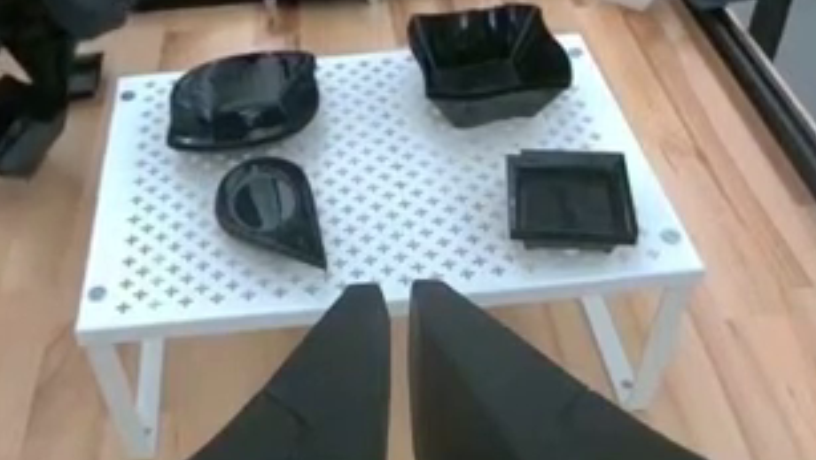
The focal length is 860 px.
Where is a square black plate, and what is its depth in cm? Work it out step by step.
Location: (570, 187)
Edge pixels: (509, 202), (631, 202)
Apparent span = 631 − 509 = 122 px
Physical span ≈ 6.3 cm
Depth = focal length × physical span ÷ apparent span = 860 × 6.3 ÷ 122 = 44.4 cm
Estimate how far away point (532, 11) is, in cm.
54.3
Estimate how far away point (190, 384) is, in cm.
56.1
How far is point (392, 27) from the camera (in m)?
0.86
